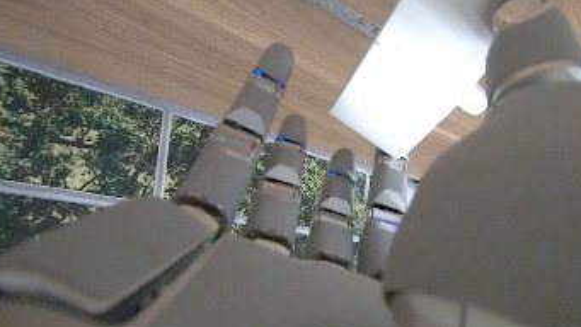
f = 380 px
Prompt: please estimate depth for the spot at (326, 113)
Response: I'd say 59.2 cm.

Prompt: how far between the point at (426, 53) and the spot at (24, 125)
Response: 46.8 cm or so.

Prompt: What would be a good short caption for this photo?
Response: Robot hand near a wooden surface

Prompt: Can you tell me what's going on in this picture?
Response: A grey robotic hand with jointed fingers reaches out near a white object and a wood-grain surface, with leafy greenery visible behind a pale frame.

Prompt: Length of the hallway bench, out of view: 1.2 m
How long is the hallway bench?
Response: 1.2 m

Prompt: Can you tell how far the point at (426, 53) is from the camera?
Response: The camera is 13.4 cm from the point at (426, 53).

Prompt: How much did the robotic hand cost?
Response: The photo doesn't show its price, so I can't tell.

